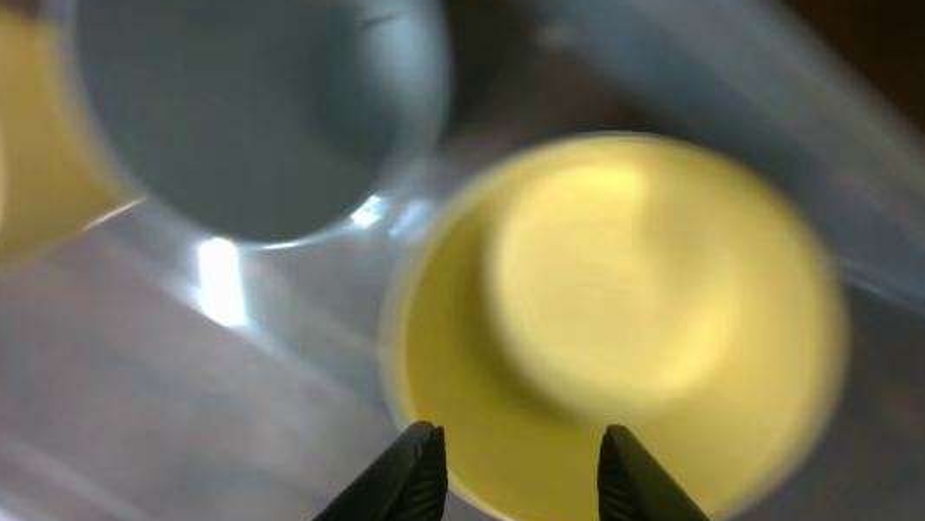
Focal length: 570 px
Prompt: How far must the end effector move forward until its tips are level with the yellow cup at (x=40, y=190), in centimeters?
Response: Depth-wise, along the approach, the yellow cup at (x=40, y=190) lies in front of the fingers by 6.3 cm.

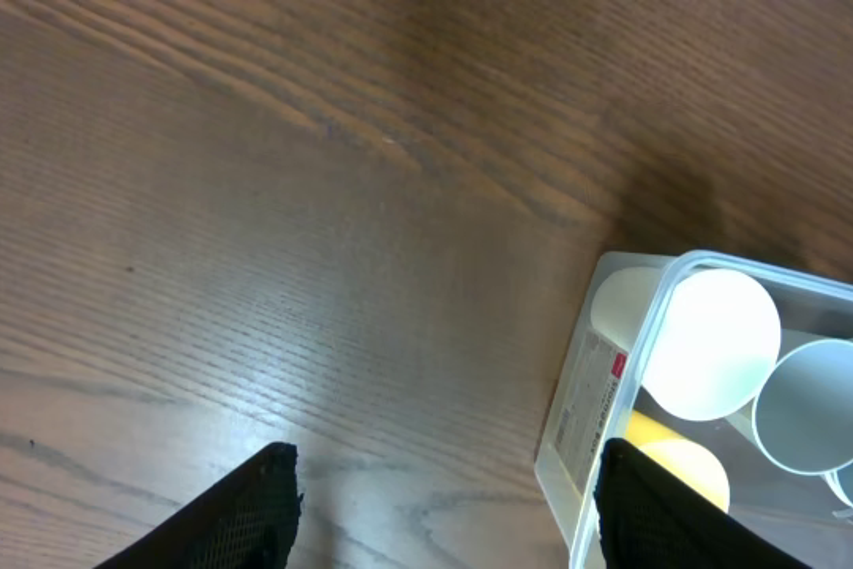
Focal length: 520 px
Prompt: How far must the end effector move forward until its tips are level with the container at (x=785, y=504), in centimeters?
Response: Depth-wise, along the approach, the container at (x=785, y=504) lies in front of the fingers by 20.7 cm.

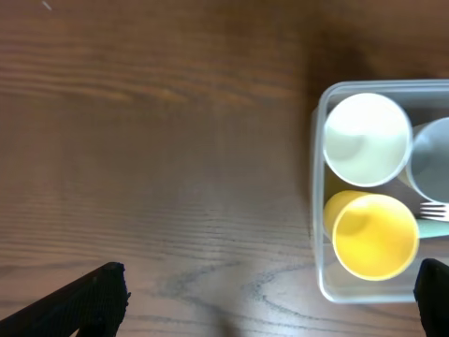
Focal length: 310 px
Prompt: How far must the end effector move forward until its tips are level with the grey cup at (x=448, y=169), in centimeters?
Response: Depth-wise, along the approach, the grey cup at (x=448, y=169) lies in front of the fingers by 18.2 cm.

